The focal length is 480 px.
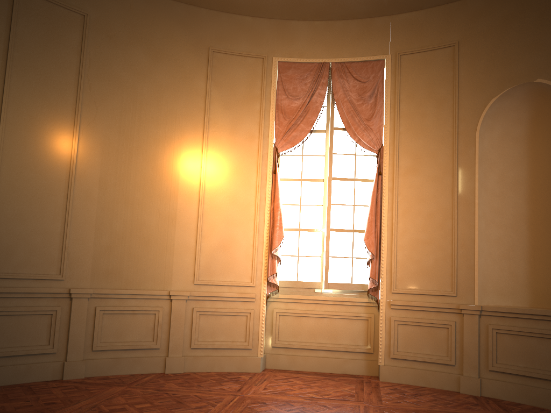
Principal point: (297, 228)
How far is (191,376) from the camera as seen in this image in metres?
5.06

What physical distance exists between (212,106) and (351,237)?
2263 millimetres

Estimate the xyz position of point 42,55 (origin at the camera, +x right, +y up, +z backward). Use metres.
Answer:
(-2.53, 1.71, -4.72)

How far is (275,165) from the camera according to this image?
224 inches

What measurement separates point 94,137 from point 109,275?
4.79 ft

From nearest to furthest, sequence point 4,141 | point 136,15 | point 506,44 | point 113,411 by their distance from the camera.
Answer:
point 113,411 < point 4,141 < point 506,44 < point 136,15

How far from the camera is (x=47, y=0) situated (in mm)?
4778

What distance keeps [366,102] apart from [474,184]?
1.61 meters

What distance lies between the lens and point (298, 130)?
18.8ft

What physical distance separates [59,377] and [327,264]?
3035mm

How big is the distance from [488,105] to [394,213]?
1.51 m

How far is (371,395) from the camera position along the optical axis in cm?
456

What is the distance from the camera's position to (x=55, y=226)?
187 inches

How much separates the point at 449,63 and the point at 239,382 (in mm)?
4144

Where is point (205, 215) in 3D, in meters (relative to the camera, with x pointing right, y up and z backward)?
(-1.06, 0.15, -5.51)

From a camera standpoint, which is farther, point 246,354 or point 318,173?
point 318,173

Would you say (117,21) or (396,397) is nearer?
(396,397)

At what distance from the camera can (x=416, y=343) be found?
5.16 metres

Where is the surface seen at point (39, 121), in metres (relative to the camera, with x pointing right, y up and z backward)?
(-2.53, 1.05, -4.68)

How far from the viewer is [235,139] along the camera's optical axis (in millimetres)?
5682

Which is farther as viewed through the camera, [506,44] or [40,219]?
[506,44]

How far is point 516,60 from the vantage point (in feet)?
16.1

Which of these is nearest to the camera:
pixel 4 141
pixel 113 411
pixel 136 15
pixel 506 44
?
pixel 113 411
